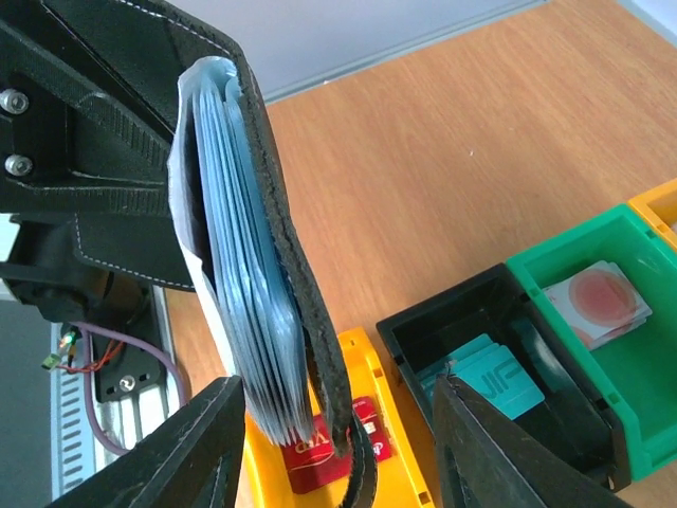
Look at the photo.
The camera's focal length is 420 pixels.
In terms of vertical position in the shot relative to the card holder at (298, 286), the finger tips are further down.
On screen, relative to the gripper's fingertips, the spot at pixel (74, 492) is lower.
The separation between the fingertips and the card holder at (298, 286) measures 3.0 cm.
